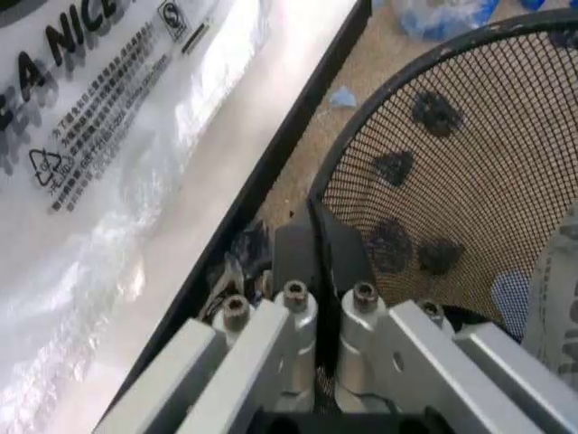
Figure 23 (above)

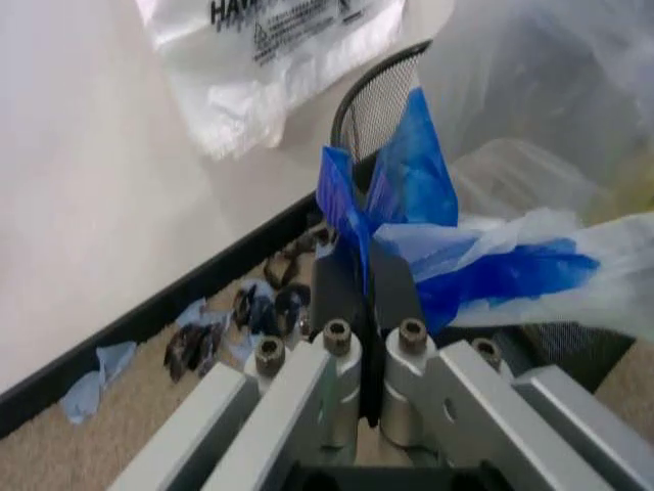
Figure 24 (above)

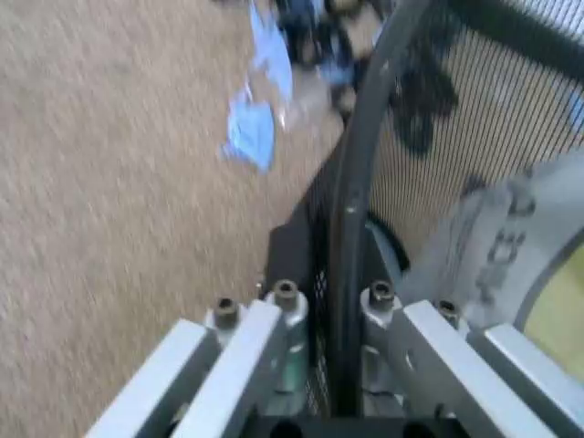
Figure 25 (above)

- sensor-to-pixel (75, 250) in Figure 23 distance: 7.9 in
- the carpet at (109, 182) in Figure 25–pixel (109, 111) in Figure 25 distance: 2.3 in
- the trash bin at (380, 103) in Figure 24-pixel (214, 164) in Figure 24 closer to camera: the trash bin at (380, 103) in Figure 24
